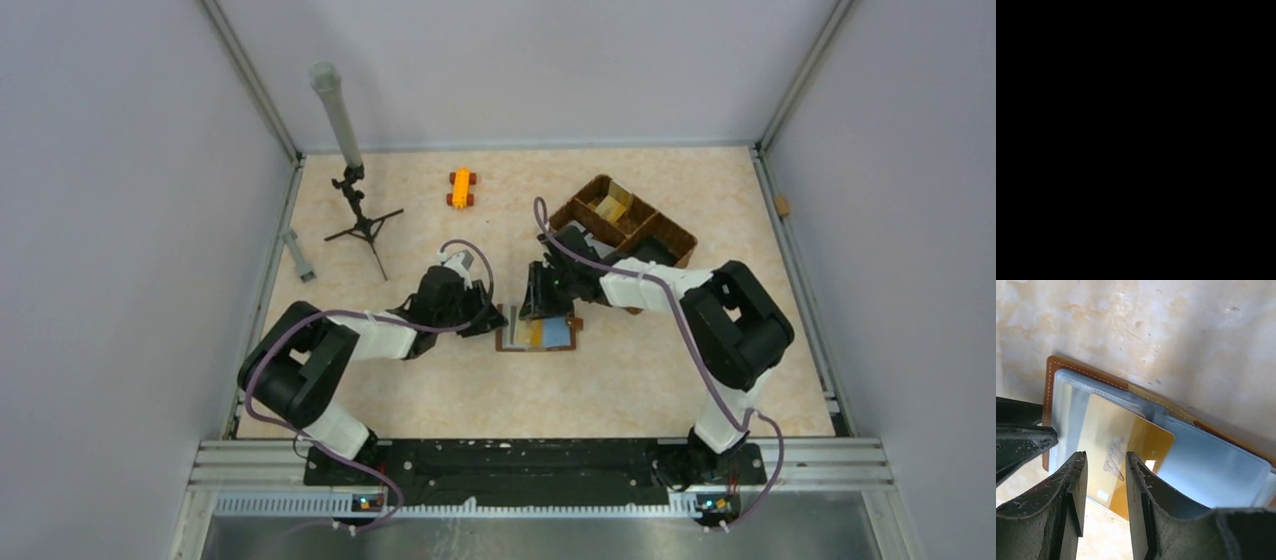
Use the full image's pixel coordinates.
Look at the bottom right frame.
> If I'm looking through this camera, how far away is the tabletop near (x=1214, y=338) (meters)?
Close to 0.121 m.
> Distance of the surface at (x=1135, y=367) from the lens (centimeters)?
14.3 cm from the camera.
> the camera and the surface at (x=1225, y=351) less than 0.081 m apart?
no
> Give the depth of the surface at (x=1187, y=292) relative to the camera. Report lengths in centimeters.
Looks like 11.7 cm.
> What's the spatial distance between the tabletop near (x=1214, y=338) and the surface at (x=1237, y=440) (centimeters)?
Just about 5.3 cm.
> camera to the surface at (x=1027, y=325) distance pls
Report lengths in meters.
0.164 m or so.
